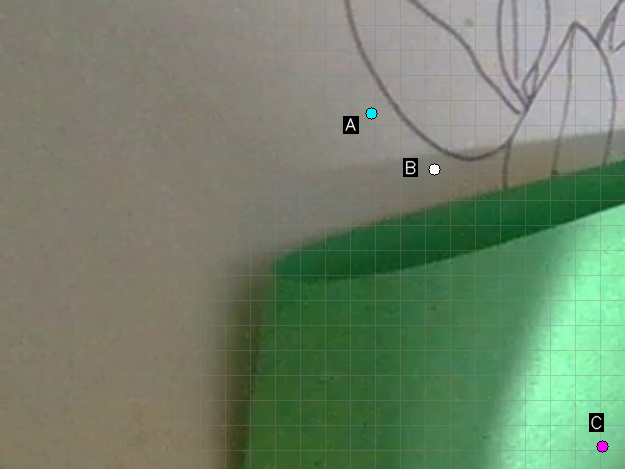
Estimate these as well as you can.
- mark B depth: 8cm
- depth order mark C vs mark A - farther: mark C
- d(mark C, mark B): 5cm
